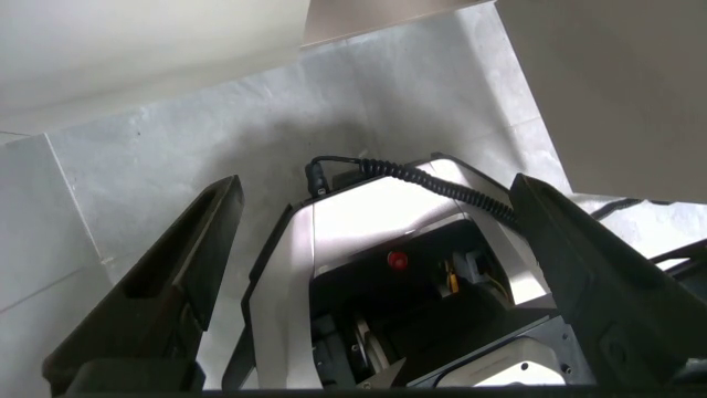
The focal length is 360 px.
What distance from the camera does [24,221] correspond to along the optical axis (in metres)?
0.50

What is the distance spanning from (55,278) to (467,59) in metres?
0.81

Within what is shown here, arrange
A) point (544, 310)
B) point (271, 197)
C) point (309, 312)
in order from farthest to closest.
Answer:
point (271, 197)
point (309, 312)
point (544, 310)

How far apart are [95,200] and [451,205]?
0.60 m

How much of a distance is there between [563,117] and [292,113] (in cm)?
47.8

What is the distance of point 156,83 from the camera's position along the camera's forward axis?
0.47m

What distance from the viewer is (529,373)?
0.32 meters

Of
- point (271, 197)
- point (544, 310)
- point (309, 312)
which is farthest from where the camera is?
point (271, 197)

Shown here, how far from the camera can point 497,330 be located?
0.35 metres

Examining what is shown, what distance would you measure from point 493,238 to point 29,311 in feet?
2.04

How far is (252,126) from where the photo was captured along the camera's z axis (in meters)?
0.66

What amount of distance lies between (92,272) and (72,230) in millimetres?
79

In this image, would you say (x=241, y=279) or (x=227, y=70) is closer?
(x=227, y=70)

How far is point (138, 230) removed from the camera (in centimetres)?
65.5

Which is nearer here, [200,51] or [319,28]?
[200,51]

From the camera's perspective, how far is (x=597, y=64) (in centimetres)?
51.0

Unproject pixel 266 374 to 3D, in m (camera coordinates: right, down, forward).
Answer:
(-0.115, 0.231, 0.488)

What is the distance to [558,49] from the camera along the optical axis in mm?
557

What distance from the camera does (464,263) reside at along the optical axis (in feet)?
1.64

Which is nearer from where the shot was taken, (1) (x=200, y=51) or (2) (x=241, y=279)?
(1) (x=200, y=51)

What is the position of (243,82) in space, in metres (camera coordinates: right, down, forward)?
(-0.192, -0.217, 0.641)

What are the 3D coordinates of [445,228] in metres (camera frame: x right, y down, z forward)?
(0.130, 0.033, 0.496)

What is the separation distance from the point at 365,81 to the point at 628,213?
649 millimetres
